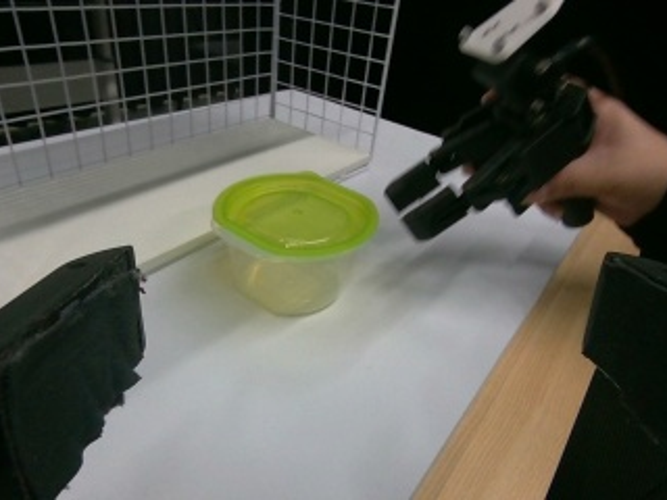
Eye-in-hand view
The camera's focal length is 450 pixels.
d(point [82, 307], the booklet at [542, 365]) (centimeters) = Booklet not found.
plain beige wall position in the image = Not in the image.
